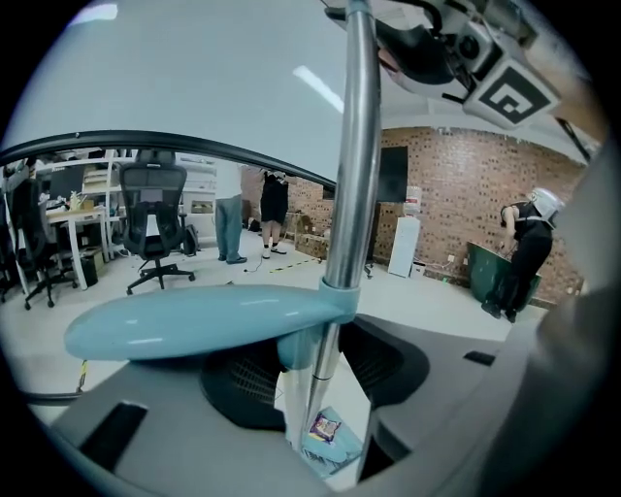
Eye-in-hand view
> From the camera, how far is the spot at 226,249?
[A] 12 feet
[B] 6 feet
[B] 6 feet
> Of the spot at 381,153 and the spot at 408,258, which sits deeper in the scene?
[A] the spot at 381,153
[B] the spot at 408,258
[B] the spot at 408,258
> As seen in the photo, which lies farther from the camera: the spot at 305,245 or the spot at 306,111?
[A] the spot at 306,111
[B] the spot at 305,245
[B] the spot at 305,245
